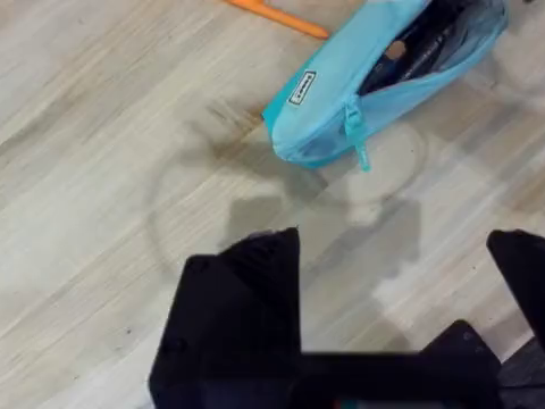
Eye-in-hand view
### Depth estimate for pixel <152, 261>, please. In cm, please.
around 41.5 centimetres

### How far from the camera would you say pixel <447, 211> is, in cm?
around 41.9 centimetres

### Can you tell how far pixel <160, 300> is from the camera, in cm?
around 41.7 centimetres

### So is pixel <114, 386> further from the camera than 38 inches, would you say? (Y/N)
N

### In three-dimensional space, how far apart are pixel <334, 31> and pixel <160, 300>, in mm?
around 317 millimetres

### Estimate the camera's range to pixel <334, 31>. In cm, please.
around 40.7 centimetres

